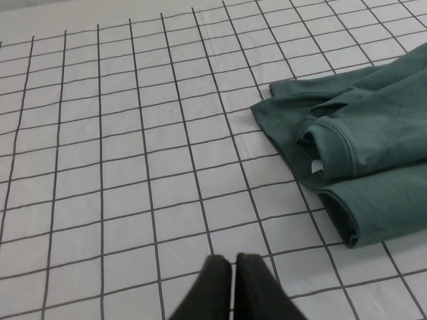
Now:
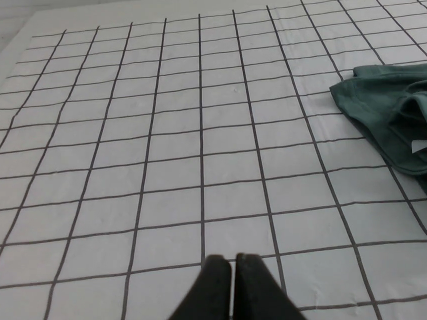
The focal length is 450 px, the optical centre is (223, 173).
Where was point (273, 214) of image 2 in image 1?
[210, 232]
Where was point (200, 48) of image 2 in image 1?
[135, 62]
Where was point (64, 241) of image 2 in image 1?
[44, 271]
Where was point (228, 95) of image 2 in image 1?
[165, 115]
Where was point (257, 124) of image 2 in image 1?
[192, 145]
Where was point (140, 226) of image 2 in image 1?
[105, 252]
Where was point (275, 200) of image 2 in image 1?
[212, 219]
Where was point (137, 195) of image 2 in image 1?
[98, 223]
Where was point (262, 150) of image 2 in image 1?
[198, 171]
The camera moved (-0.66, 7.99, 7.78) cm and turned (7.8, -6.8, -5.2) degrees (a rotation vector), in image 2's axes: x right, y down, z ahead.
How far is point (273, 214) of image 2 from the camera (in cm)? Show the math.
Match in image 1: (210, 232)
Lens distortion: small
Corrected for the turn = (210, 232) rotated by (-7.8, 6.8, 5.2) degrees = (256, 297)
Shift in y = 297 - 214 = 83 px
Pixels from centre = 297 - 173 = 124 px
Depth = (focal length * move down - pixels from centre * move ahead) / shift = (450 * 7.99 - 124 * 7.78) / 83 = (3595.5 - 964.72) / 83 = 2630.78 / 83 = 31.7 cm
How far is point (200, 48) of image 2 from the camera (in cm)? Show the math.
Match in image 1: (135, 62)
Lens distortion: small
Corrected for the turn = (135, 62) rotated by (-7.8, 6.8, 5.2) degrees = (198, 122)
Shift in y = 122 - 48 = 74 px
Pixels from centre = 122 - 173 = -51 px
Depth = (focal length * move down - pixels from centre * move ahead) / shift = (450 * 7.99 - (-51) * 7.78) / 74 = (3595.5 - (-396.78)) / 74 = 3992.28 / 74 = 53.9 cm
